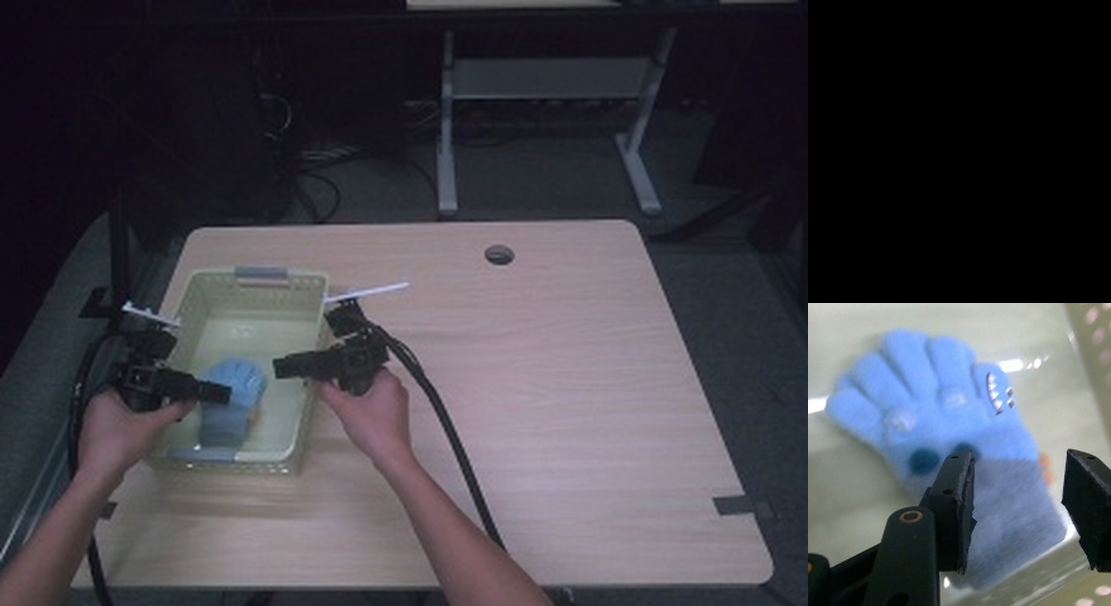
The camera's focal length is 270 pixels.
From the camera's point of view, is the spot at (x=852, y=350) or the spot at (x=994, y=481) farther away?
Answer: spot at (x=852, y=350)
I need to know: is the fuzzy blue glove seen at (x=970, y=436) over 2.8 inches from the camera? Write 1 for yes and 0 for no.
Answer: 1
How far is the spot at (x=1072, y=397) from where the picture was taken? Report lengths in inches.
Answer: 7.4
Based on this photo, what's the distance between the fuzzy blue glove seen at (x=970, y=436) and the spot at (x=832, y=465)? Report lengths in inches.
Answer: 2.8
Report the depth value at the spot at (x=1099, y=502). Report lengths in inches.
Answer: 2.8
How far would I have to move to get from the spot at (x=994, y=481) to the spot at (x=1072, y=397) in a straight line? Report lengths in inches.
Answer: 3.9
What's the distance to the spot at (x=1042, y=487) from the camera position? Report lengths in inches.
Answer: 5.6
